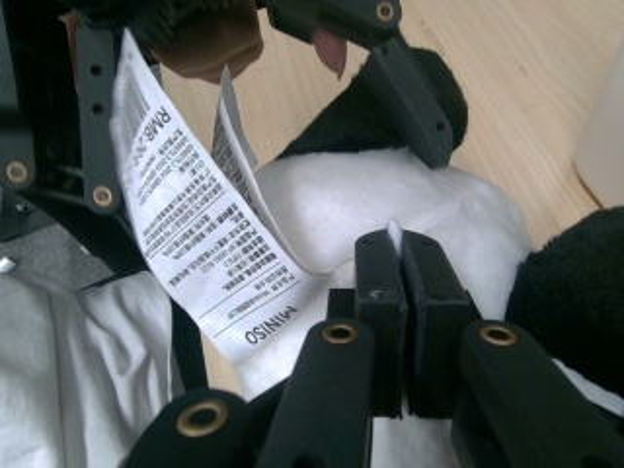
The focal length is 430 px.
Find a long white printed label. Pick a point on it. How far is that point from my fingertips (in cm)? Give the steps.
Where the fingertips would meet: pixel (384, 258), depth ≈ 11.2 cm
Long white printed label: pixel (201, 223), depth ≈ 11.9 cm
Ahead = object depth - fingertip depth = 11.9 - 11.2 = 0.7 cm
Right of the fingertips ≈ -5.1 cm
Down from the fingertips ≈ -1.0 cm
Straight-line distance = √(ahead² + right² + down²) = √(0.7² + (-5.1)² + (-1.0)²) = 5.2 cm
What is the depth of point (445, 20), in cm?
44.3
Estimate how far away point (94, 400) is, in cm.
34.2
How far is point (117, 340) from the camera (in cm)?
39.2
